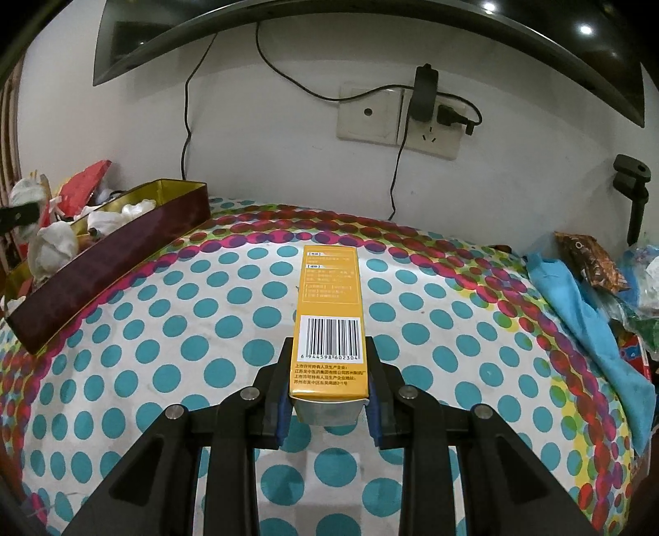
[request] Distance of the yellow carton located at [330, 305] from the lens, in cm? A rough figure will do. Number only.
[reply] 11
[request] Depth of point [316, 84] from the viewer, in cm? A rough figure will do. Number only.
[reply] 28
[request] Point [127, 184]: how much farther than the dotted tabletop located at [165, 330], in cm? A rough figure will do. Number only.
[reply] 29
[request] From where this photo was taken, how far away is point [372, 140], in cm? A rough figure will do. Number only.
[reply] 31
